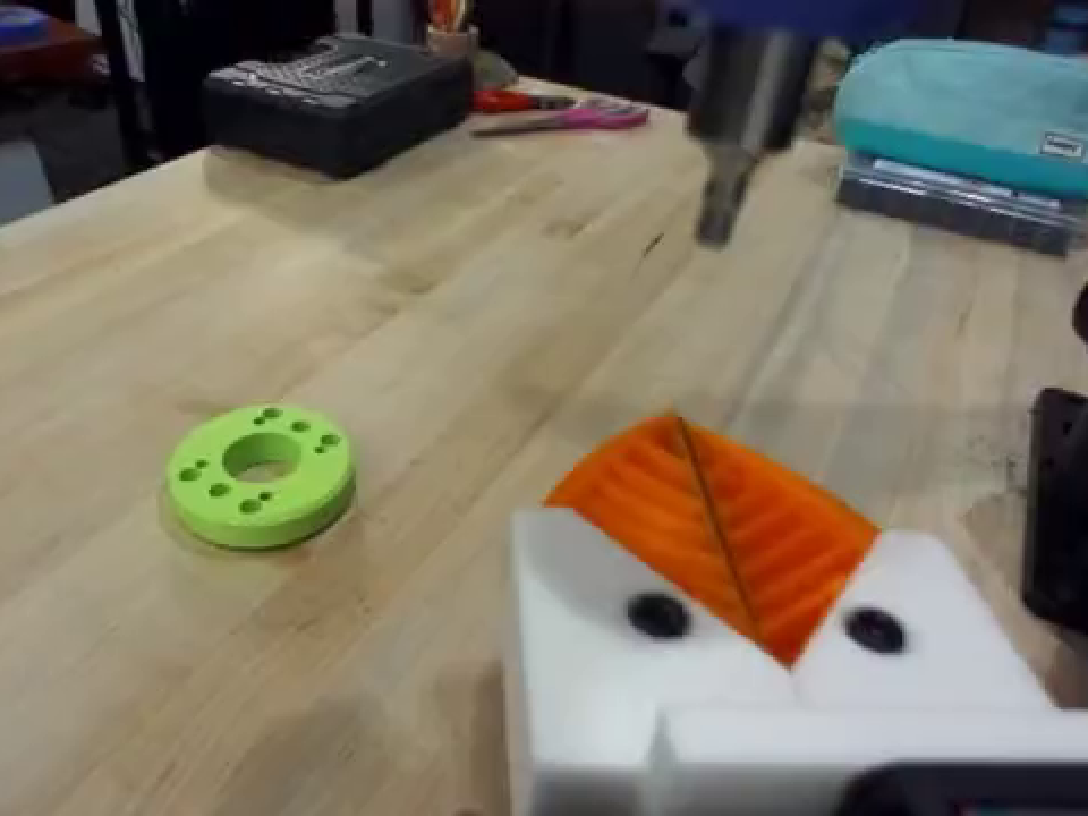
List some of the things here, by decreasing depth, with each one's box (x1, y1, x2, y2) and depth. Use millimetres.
pen holder cup: [426, 25, 478, 59]; 921 mm
pink scissors: [474, 97, 648, 138]; 889 mm
red-handled tool: [474, 91, 576, 113]; 886 mm
black plastic case: [204, 34, 471, 179]; 712 mm
green round disc: [168, 406, 354, 549]; 417 mm

